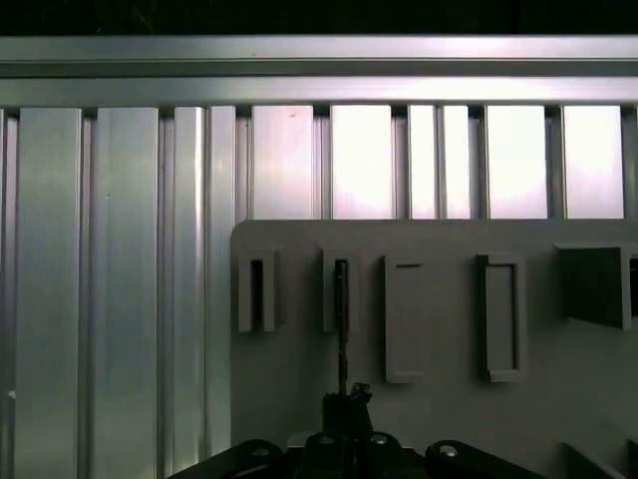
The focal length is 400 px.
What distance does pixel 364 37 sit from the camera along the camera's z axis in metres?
0.201

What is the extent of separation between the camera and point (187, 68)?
200 millimetres

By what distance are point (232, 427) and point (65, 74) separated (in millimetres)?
197

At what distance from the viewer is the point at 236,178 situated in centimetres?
20.0

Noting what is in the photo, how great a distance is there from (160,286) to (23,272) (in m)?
0.070

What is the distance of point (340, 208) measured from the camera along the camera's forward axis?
7.81 inches

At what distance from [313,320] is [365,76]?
12.6 centimetres

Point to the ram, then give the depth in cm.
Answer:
(342,324), 17.4 cm

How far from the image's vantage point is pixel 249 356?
7.51 inches

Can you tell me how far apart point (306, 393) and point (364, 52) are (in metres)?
0.173

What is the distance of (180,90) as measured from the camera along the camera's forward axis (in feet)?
0.657

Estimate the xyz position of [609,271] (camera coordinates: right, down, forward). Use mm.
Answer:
(118, 11, 159)

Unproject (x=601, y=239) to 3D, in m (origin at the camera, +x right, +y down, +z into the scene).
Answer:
(0.140, -0.002, 0.193)

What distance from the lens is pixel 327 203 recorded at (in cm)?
20.0

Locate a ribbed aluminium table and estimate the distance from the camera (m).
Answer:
(120, 280), 0.196 m

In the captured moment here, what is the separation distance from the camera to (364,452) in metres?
0.108
